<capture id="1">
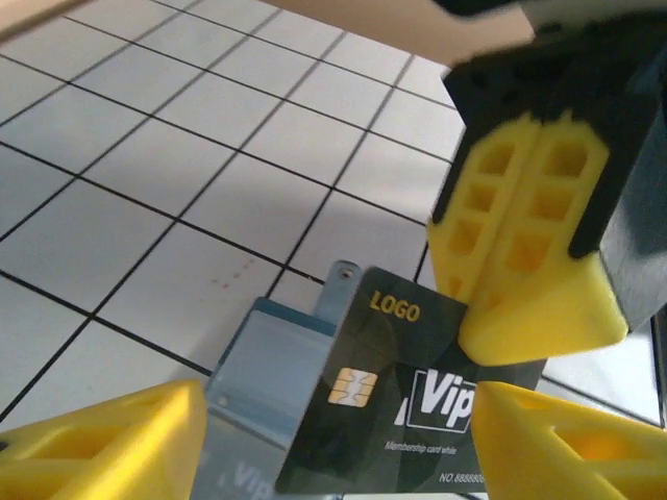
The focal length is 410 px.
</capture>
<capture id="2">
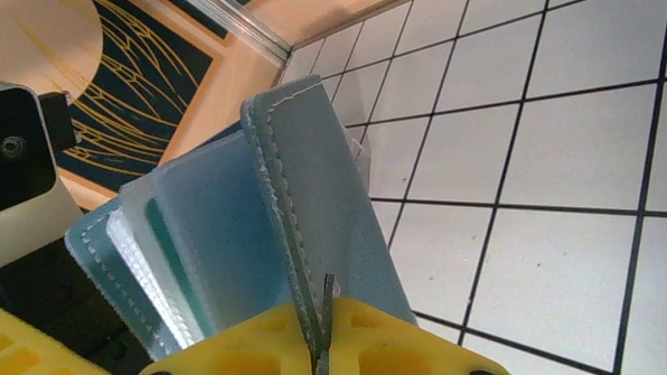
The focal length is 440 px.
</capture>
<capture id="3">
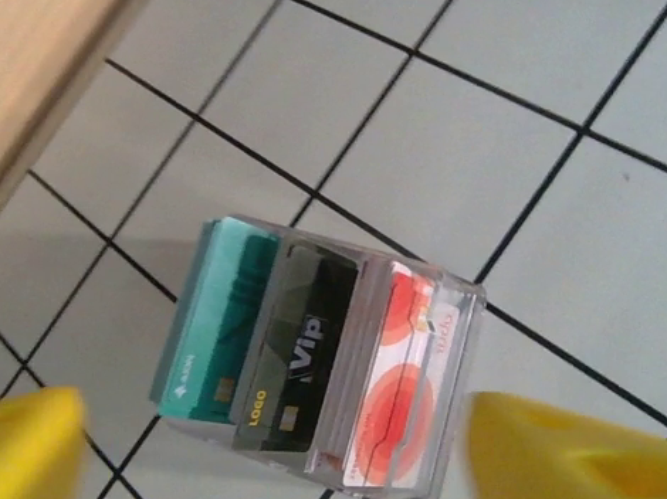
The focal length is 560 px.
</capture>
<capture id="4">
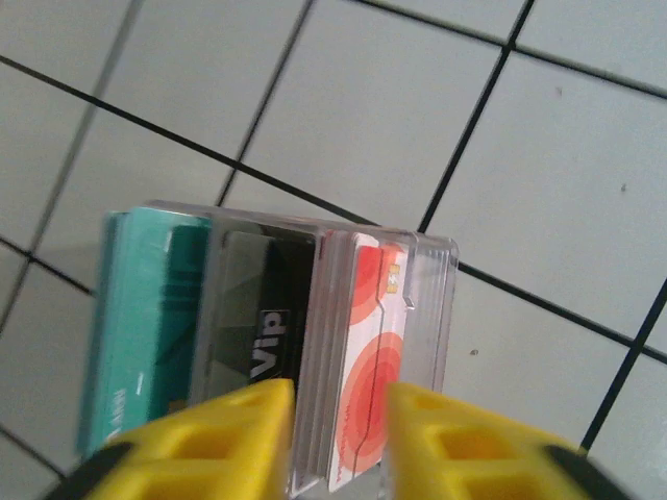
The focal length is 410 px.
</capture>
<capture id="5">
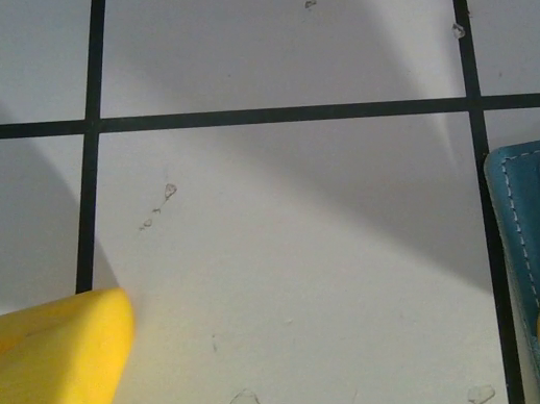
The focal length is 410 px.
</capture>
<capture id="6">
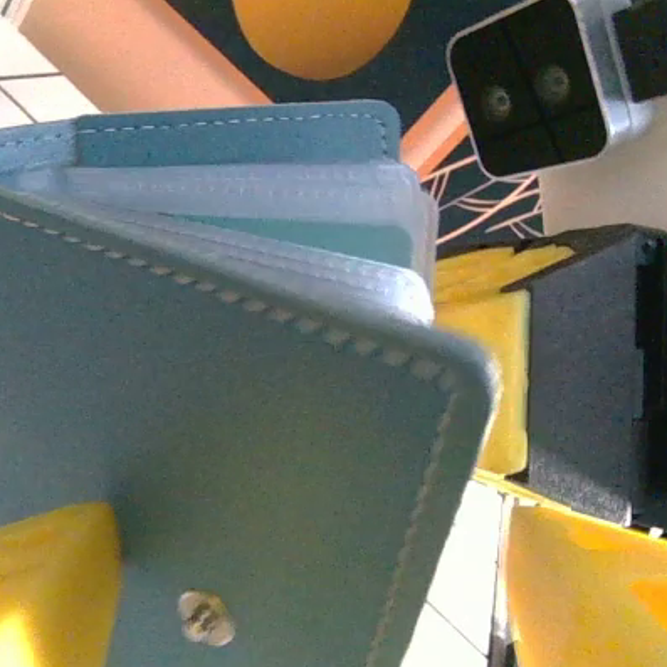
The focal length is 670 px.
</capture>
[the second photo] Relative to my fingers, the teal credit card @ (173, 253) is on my left.
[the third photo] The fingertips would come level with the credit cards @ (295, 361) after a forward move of 12 cm.
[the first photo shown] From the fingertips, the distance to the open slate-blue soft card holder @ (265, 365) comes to 19 cm.
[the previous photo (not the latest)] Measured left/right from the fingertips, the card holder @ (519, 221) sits 4 cm to the right.
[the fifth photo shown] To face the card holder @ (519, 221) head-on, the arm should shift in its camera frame up.
